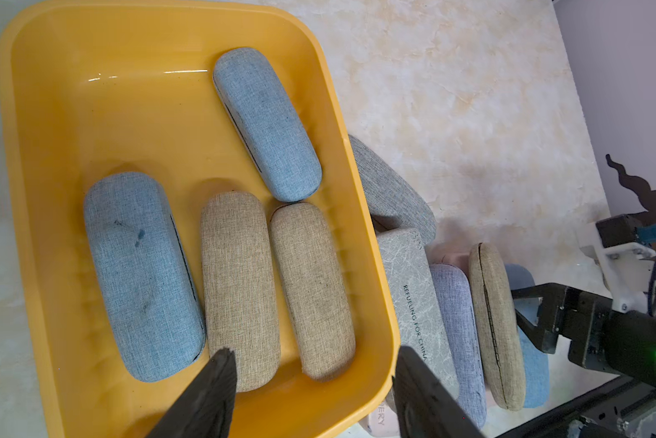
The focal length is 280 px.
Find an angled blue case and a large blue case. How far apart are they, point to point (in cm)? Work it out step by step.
Angled blue case: at (266, 124), depth ≈ 27.4 cm
Large blue case: at (141, 274), depth ≈ 21.8 cm
Offset across the image ≈ 15.3 cm
Depth offset = 27.4 - 21.8 = 5.6 cm
Straight-line distance = √(offset across the image² + depth offset²) = √(15.3² + 5.6²) = 16.3 cm
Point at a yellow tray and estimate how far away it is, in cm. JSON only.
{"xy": [36, 227], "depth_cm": 18.2}
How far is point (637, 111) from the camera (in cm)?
55.0
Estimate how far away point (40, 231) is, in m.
0.18
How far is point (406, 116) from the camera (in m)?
0.40
